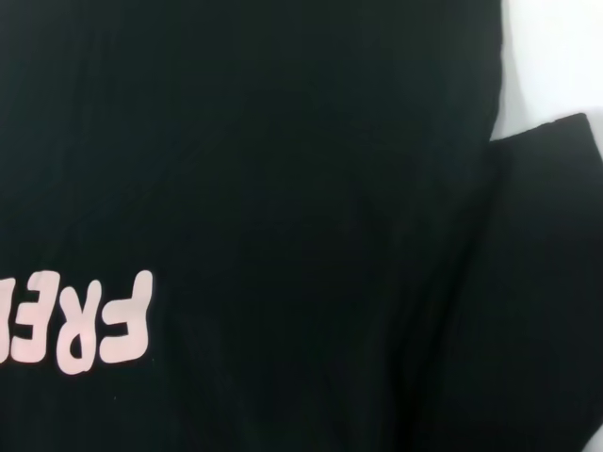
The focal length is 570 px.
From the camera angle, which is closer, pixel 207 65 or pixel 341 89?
pixel 341 89

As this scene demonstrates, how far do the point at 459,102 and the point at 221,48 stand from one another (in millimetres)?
157

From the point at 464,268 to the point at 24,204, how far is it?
305mm

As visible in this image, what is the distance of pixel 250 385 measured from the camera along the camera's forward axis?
25.5 centimetres

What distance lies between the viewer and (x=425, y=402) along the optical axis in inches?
8.49

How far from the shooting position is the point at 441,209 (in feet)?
0.774

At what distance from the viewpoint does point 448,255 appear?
0.228 metres

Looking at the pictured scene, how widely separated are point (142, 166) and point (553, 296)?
0.238 metres

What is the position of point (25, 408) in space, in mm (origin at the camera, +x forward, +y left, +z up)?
(324, 159, -102)

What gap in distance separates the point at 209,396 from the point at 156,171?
5.42 inches

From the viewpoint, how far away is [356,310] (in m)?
0.240

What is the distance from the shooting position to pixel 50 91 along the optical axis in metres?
0.421

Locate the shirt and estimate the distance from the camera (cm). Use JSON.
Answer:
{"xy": [284, 141], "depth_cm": 29.2}

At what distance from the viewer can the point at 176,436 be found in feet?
0.872

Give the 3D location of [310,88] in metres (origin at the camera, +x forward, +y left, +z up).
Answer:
(0.295, -0.001, 0.071)

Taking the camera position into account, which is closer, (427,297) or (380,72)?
(427,297)

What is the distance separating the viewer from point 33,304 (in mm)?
350
